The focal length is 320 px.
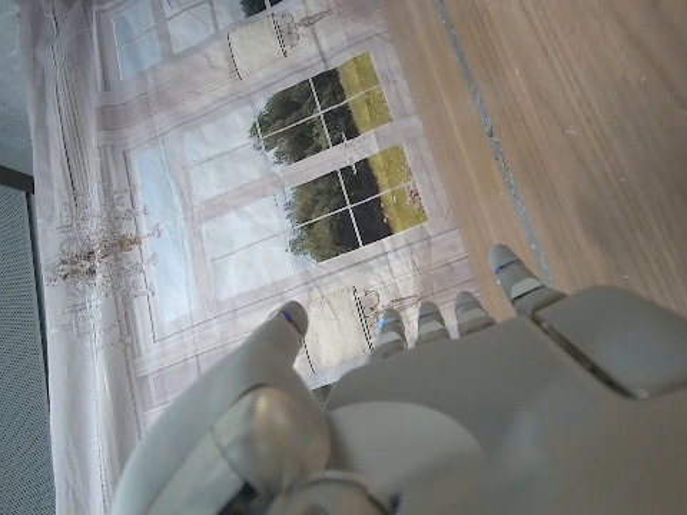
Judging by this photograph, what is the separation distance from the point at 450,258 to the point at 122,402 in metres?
0.643

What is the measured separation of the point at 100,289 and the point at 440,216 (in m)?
0.671

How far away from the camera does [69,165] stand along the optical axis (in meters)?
0.735

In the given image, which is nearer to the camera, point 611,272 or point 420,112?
point 611,272

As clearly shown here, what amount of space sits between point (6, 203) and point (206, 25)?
1.244 metres

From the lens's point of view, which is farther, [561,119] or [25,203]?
[25,203]

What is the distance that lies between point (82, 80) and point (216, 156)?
0.414 m

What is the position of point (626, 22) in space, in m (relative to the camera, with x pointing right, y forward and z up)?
(0.119, 0.130, 0.091)

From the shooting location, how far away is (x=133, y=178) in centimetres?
69.8

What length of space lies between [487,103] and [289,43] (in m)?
0.534

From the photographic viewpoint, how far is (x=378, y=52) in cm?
62.7

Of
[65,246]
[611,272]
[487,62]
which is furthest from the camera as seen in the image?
[65,246]

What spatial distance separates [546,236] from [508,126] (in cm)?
8.8

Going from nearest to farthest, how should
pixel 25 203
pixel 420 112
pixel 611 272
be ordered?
pixel 611 272
pixel 420 112
pixel 25 203

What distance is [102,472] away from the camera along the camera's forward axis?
58.2cm

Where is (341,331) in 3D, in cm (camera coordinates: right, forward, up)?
(-0.2, 54.6, -11.7)

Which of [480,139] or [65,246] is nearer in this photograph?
[480,139]

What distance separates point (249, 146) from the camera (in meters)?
0.650

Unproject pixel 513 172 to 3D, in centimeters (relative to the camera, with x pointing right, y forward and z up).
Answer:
(14.9, 27.4, 6.8)

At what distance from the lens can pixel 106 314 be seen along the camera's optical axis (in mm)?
641

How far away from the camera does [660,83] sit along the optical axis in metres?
0.123

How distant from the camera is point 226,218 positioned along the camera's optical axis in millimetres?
630

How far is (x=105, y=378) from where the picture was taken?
0.613 metres
